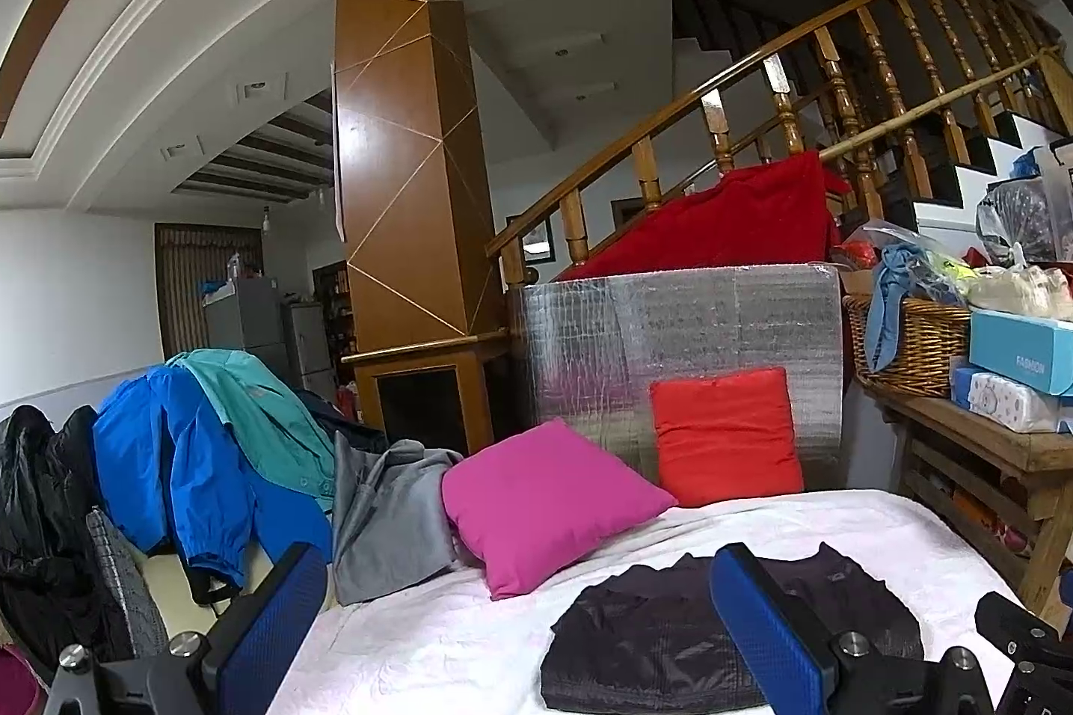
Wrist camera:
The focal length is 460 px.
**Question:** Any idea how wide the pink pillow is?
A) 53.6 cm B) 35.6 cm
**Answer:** B

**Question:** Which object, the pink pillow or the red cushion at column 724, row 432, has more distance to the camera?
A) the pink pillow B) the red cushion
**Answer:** B

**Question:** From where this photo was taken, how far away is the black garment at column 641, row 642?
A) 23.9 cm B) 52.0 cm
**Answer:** B

